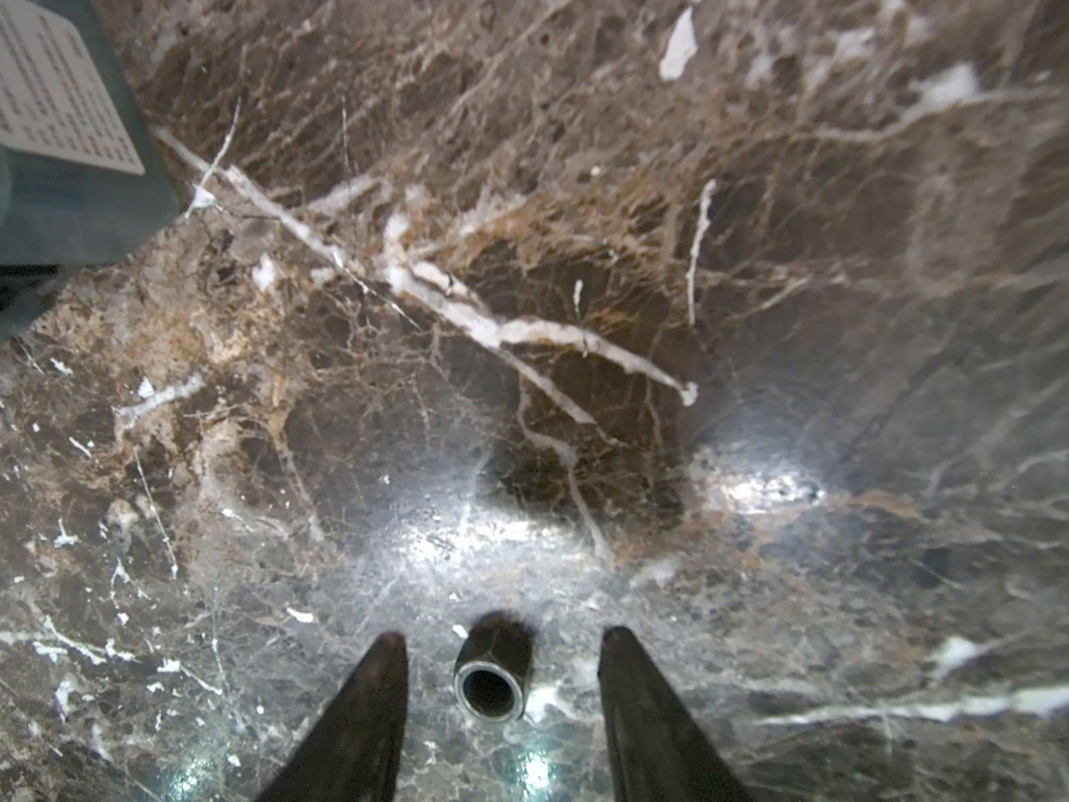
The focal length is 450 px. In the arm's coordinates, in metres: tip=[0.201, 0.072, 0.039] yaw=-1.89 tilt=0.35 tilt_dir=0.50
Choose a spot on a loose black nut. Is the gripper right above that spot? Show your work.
Loose black nut: at (494, 673)
Going straight down, the gripper lands at: (536, 565)
Error right in the picture ≈ -0.009 m
Error up in the picture ≈ -0.025 m
Picture right, in the arm's axes = (cos(yaw), sin(yaw)) = (cos(-1.89), sin(-1.89)) = (-0.314, -0.949)
Picture up, in the arm's axes = (-sin(yaw), cos(yaw)) = (0.949, -0.314)
Move = error right × picture right + error up × picture up = -0.009 × (-0.314, -0.949) + (-0.025) × (0.949, -0.314) = (-0.021, 0.016) m
New position = tip + move = (0.201, 0.072) + (-0.021, 0.016) = (0.180, 0.088) m
Length of the move = √((-0.021)² + 0.016²) = 0.026 m
Lined up (within 0.02 m)? 0.026 ≥ 0.02, so no
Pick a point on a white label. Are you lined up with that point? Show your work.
White label: at (66, 91)
Going straight down, the gripper lands at: (536, 565)
Error right in the picture ≈ -0.103 m
Error up in the picture ≈ 0.109 m
Picture right, in the arm's axes = (cos(yaw), sin(yaw)) = (cos(-1.89), sin(-1.89)) = (-0.314, -0.949)
Picture up, in the arm's axes = (-sin(yaw), cos(yaw)) = (0.949, -0.314)
Move = error right × picture right + error up × picture up = -0.103 × (-0.314, -0.949) + 0.109 × (0.949, -0.314) = (0.136, 0.064) m
New position = tip + move = (0.201, 0.072) + (0.136, 0.064) = (0.337, 0.136) m
Length of the move = √(0.136² + 0.064²) = 0.150 m
Lined up (within 0.02 m)? 0.150 ≥ 0.02, so no
